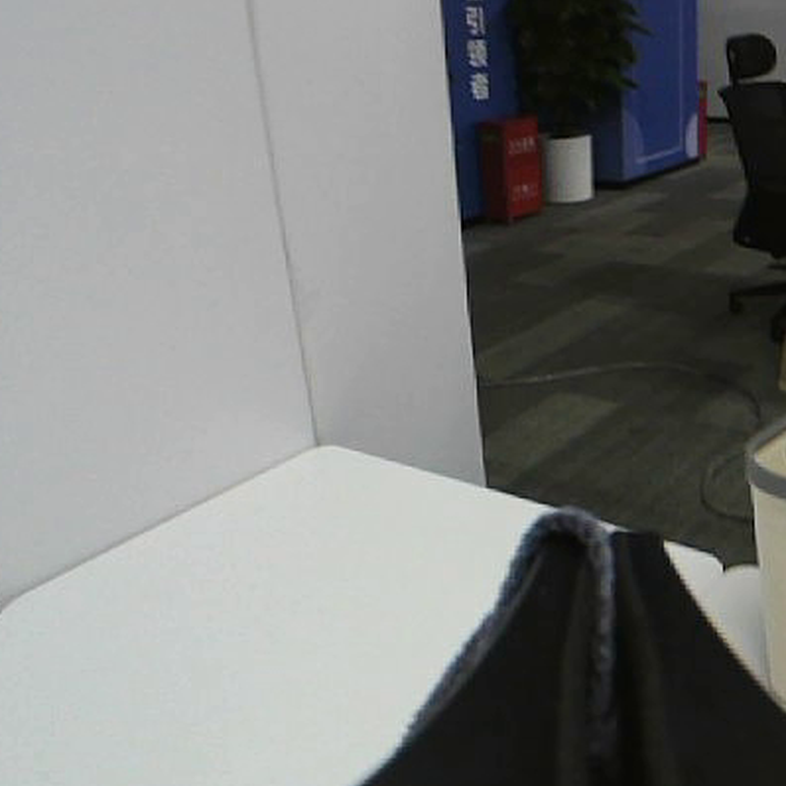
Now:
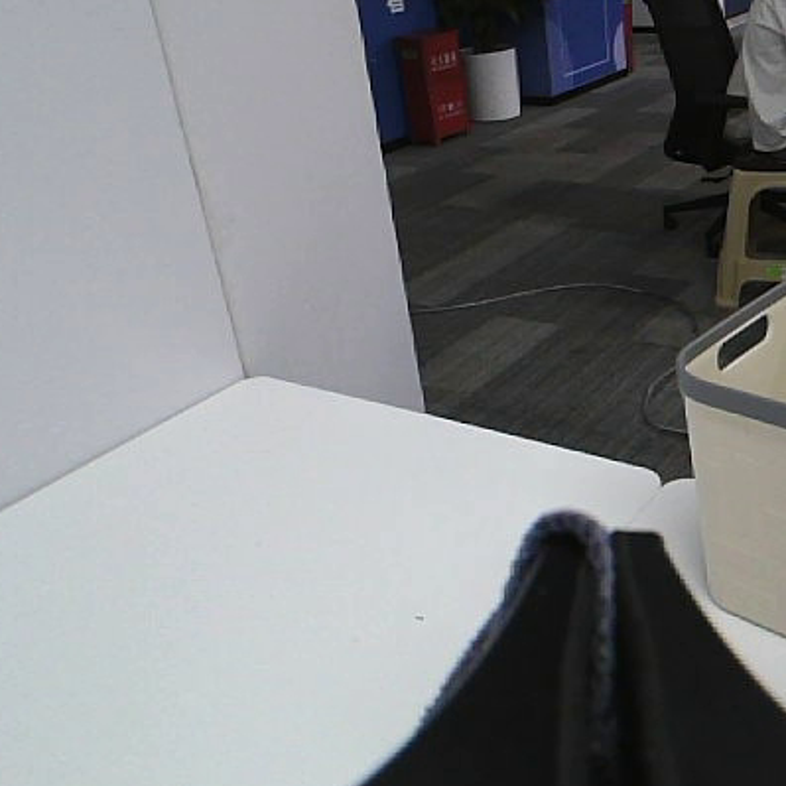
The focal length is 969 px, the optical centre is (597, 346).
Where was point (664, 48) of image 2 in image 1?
[737, 139]
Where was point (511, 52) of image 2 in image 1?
[587, 138]
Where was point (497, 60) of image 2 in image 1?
[573, 145]
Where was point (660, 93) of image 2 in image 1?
[731, 181]
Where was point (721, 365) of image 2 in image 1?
out of view
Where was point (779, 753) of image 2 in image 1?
on the gripper
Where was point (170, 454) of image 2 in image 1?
[243, 514]
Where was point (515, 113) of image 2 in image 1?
[587, 196]
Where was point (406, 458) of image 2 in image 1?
[470, 530]
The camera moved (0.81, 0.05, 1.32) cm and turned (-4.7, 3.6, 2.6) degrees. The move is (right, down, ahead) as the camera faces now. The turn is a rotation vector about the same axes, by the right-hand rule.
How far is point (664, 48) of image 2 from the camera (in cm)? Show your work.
Match in image 1: (737, 139)
Lens distortion: small
Corrected for the turn = (737, 139) rotated by (4.7, -3.6, -2.6) degrees = (666, 51)
Shift in y = 51 - 48 = 3 px, too small to triangulate
Depth ≈ 349.3 cm
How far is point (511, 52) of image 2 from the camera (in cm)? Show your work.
Match in image 1: (587, 138)
Lens distortion: small
Corrected for the turn = (587, 138) rotated by (4.7, -3.6, -2.6) degrees = (514, 55)
Shift in x = 514 - 511 = 3 px, too small to triangulate
Depth ≈ 589.7 cm
